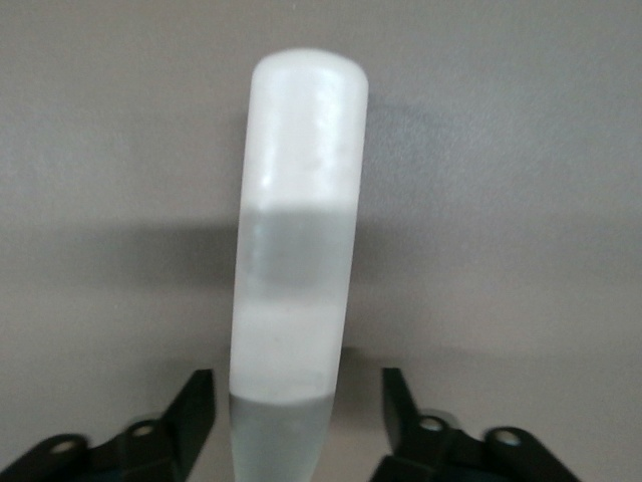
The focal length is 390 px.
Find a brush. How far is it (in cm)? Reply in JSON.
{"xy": [296, 270], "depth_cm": 12.5}
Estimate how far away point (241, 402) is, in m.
0.131
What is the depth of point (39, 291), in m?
0.180
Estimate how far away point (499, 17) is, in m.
0.158
